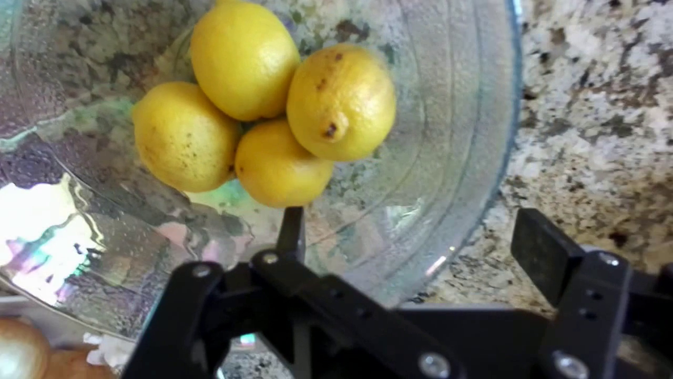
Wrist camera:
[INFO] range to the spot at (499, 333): 0.088 meters.
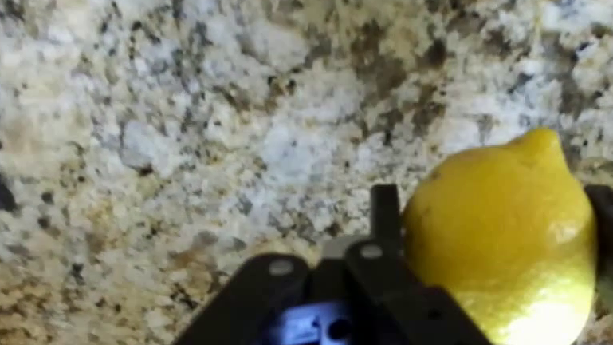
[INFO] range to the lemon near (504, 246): 0.135 meters.
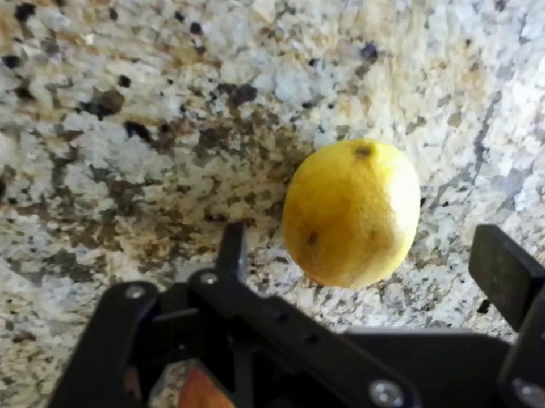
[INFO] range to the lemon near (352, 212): 0.161 meters.
